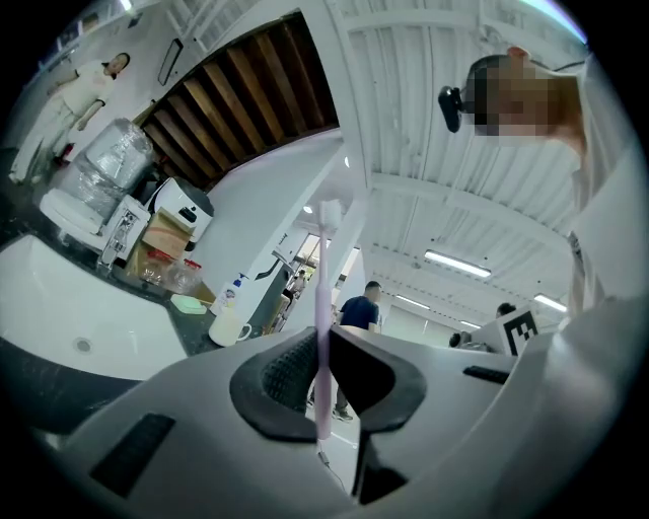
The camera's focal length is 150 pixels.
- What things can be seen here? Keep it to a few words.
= Toothbrush, gripper, sink, mug, pump bottle, people, stairs
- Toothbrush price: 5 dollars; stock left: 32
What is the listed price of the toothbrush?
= The toothbrush is listed at 5 dollars.
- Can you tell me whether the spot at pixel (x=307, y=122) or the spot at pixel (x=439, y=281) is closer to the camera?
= spot at pixel (x=307, y=122)
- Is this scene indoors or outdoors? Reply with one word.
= Indoors
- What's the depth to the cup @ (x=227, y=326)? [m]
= 0.37
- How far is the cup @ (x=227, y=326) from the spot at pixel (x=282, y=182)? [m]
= 1.35
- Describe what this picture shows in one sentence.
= A black-tipped gripper holds a pale pink toothbrush upright near a white sink and a cluttered counter, with several people in the background.
